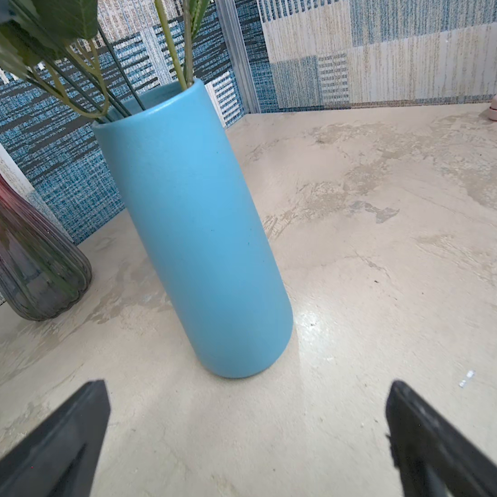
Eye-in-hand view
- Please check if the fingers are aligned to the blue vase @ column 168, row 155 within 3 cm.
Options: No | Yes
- No
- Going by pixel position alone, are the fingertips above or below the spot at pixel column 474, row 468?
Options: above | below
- above
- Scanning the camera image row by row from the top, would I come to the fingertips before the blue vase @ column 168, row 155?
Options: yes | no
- no
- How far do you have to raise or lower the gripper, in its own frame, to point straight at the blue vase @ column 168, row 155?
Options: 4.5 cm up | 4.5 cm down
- 4.5 cm up
